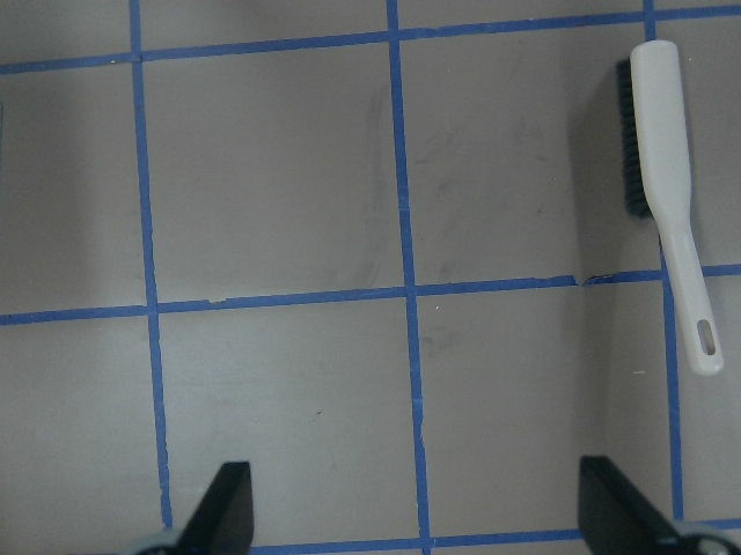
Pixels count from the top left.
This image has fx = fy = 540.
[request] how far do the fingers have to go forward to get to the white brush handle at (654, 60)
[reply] Close to 311mm.
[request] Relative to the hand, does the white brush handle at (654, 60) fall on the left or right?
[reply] Right for the white brush handle at (654, 60).
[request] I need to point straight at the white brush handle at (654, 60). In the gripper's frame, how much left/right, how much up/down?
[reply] Go 225mm to the right and 214mm up.
